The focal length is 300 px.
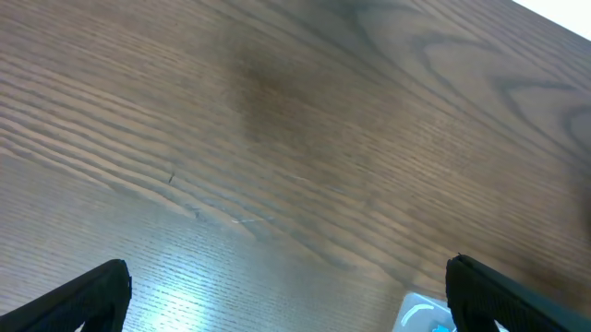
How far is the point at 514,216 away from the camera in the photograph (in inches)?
13.38

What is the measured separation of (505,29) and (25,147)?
1.677 ft

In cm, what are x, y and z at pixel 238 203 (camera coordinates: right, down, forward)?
(-5.7, 3.5, 28.7)

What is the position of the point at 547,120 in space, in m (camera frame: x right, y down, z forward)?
(0.297, -0.055, 0.354)

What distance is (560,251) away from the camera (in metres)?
0.348

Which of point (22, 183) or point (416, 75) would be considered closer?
point (22, 183)

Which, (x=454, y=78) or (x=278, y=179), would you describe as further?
(x=454, y=78)

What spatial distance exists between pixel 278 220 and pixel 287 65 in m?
0.155

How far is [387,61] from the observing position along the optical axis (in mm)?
321

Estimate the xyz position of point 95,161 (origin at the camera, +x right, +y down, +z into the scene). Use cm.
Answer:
(-18.2, -0.4, 26.7)

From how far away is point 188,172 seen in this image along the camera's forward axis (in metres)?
0.281

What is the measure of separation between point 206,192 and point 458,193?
267 mm

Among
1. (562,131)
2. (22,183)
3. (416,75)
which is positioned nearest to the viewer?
(22,183)

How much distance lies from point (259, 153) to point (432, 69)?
0.212 metres

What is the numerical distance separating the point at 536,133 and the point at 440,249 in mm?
184

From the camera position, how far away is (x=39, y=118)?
10.26 inches

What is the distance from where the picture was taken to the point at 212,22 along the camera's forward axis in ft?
0.954

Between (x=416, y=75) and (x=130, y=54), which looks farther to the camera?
(x=416, y=75)

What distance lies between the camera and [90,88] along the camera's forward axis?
26.9 centimetres

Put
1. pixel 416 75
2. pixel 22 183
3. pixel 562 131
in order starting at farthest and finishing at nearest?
pixel 562 131 > pixel 416 75 > pixel 22 183

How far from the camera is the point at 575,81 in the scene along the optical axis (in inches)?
14.32

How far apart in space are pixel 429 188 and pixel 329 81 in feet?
0.516

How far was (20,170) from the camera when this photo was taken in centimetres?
25.6
